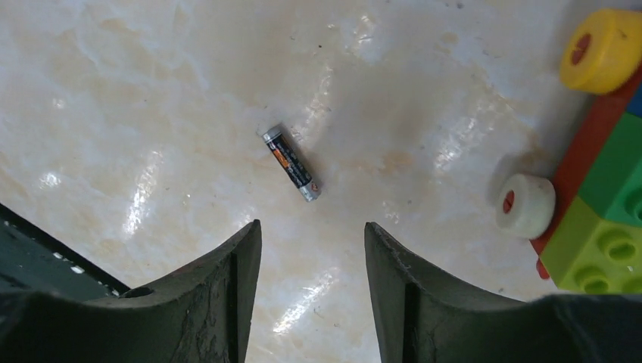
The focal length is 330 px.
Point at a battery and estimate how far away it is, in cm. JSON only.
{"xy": [292, 173], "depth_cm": 17.0}
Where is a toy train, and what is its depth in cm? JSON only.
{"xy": [597, 220], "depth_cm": 10.8}
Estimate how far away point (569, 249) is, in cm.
11.9
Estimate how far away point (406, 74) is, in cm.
14.5
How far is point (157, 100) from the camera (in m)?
0.178
